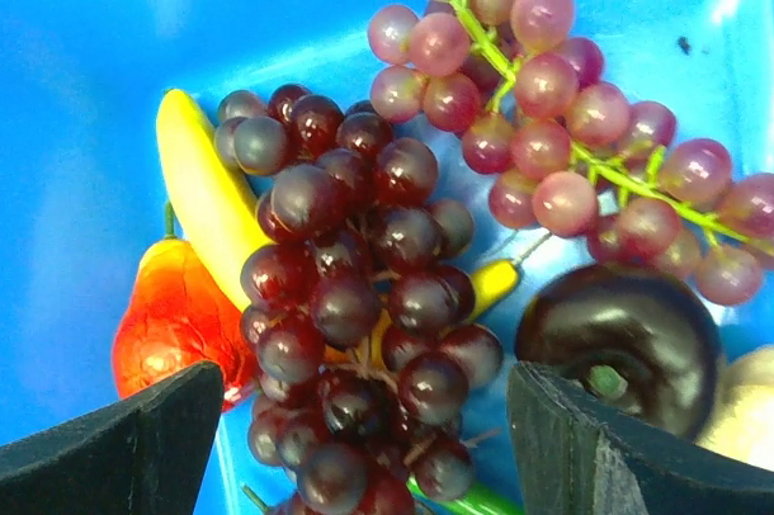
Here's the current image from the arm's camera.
the blue bin near 9,189 sideways correction (inches): left 4.9
the food near 618,324 offset left or right (inches): right 2.7
